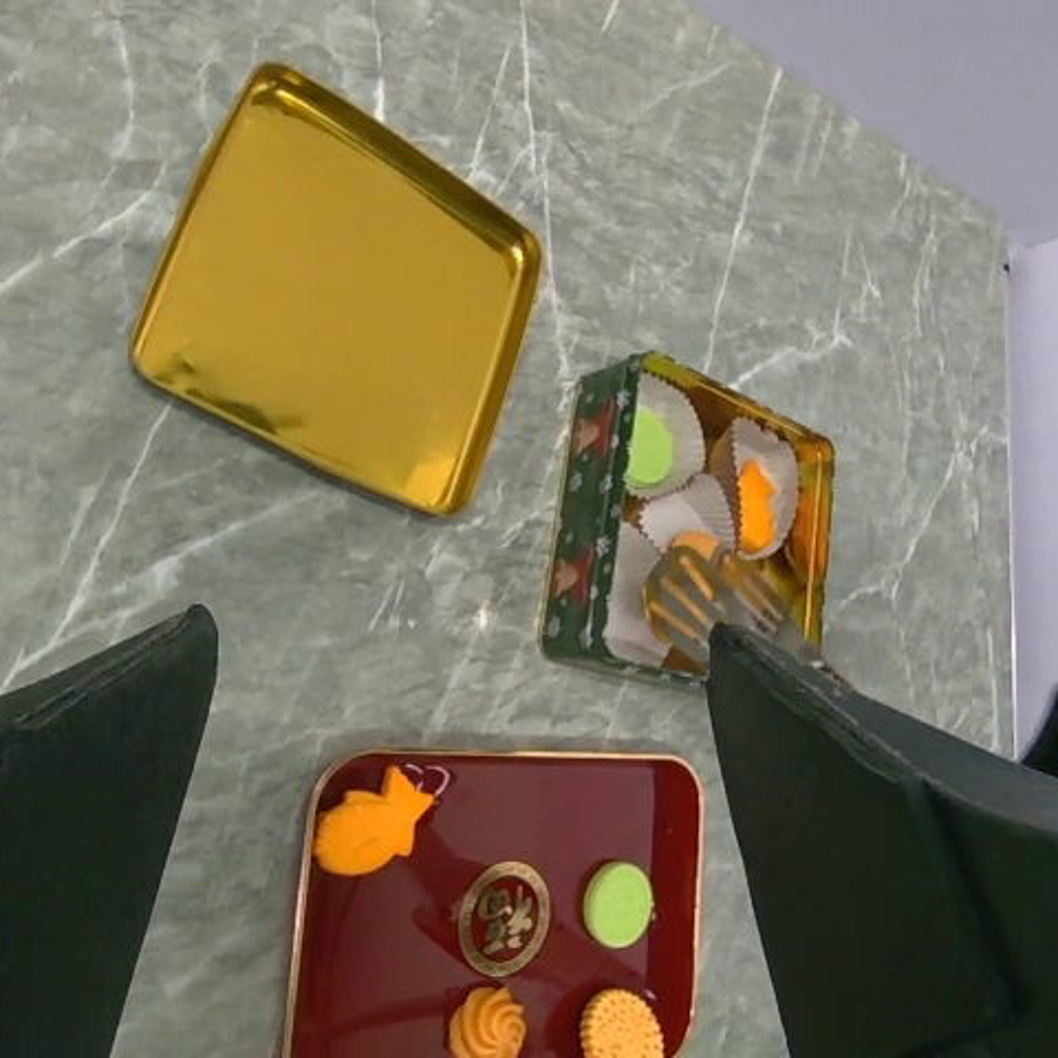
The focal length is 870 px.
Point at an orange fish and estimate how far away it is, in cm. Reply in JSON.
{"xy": [366, 827], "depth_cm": 38.5}
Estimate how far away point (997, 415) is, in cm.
77.5
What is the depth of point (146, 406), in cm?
37.1
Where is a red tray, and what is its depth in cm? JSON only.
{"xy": [391, 942], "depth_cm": 40.4}
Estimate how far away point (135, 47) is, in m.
0.383
